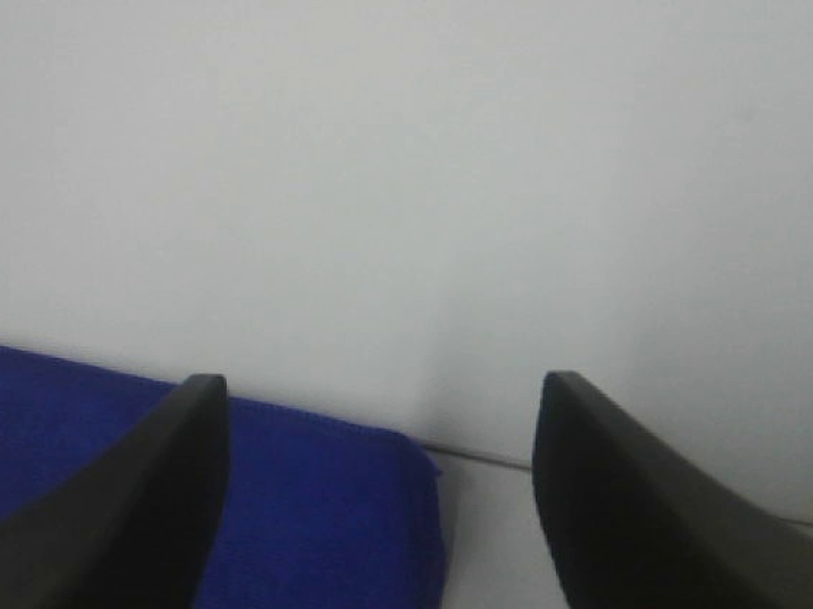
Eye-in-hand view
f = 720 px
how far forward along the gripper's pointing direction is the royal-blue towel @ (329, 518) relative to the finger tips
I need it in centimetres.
Approx. 4.9 cm.
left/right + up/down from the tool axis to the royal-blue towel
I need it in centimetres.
Just 1.2 cm left and 6.3 cm down.
